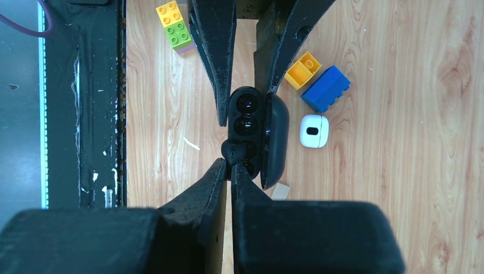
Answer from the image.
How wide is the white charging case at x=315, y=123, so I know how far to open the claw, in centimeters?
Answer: 4.5
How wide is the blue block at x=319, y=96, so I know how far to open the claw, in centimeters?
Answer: 4.4
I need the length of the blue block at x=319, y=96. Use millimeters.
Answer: 68
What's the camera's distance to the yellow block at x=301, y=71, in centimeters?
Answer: 36.3
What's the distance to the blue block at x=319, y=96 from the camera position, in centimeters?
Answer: 37.8
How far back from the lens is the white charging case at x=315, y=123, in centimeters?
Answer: 38.9
